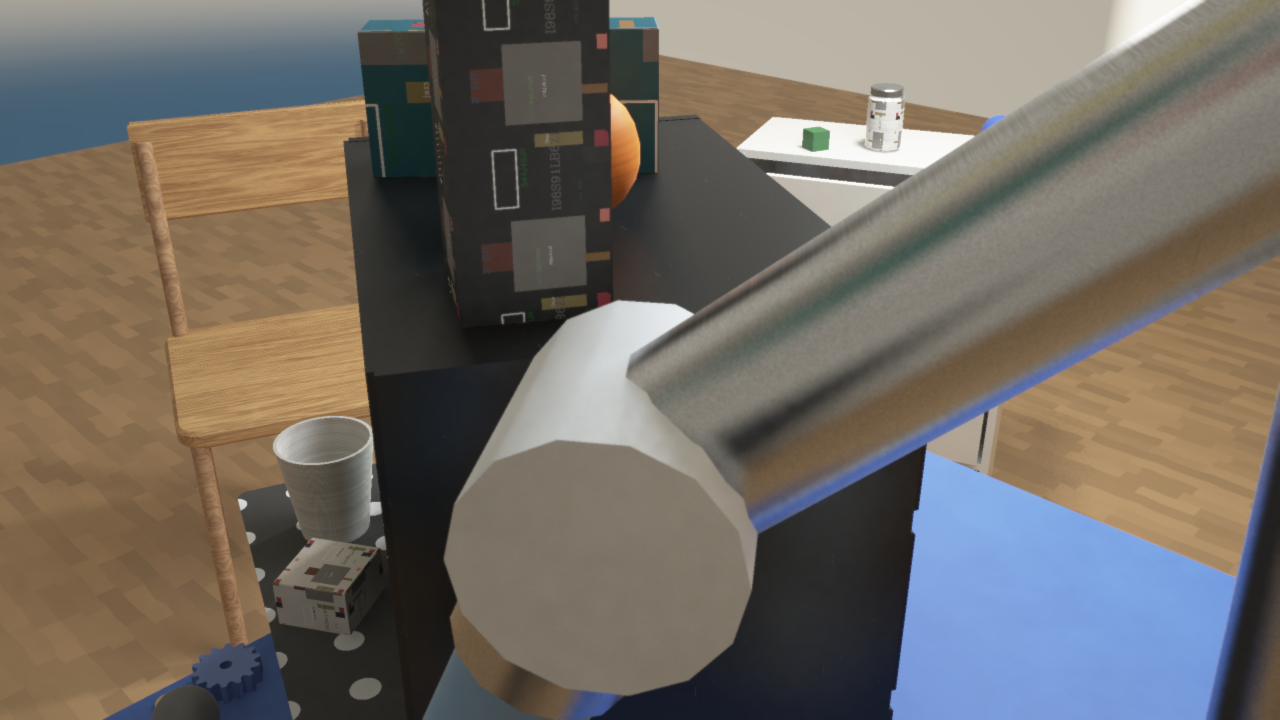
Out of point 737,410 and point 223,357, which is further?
point 223,357

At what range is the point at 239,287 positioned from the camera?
11.446ft

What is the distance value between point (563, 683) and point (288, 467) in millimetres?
670

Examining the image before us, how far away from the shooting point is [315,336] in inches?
81.84

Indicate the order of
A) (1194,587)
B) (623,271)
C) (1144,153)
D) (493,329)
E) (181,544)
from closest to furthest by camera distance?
(1144,153) < (493,329) < (623,271) < (1194,587) < (181,544)

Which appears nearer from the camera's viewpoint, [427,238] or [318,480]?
[427,238]

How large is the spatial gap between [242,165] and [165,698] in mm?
1428

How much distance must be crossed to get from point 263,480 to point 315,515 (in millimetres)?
1640

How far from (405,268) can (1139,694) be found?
1.993 feet

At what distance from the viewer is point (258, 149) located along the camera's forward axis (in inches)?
79.12

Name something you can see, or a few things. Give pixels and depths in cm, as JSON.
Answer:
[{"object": "cup", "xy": [331, 485], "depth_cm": 94.4}]

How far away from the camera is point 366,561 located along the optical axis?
2.927 feet

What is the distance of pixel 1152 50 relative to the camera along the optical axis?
0.263 metres

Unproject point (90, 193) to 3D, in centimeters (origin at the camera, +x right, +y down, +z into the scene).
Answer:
(-208.5, -63.2, 432.7)

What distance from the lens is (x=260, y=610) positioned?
6.882 feet

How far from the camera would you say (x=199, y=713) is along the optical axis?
75.3 centimetres

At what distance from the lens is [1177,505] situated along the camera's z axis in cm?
240.3

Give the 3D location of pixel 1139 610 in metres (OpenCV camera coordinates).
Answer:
(0.394, 0.198, 0.901)
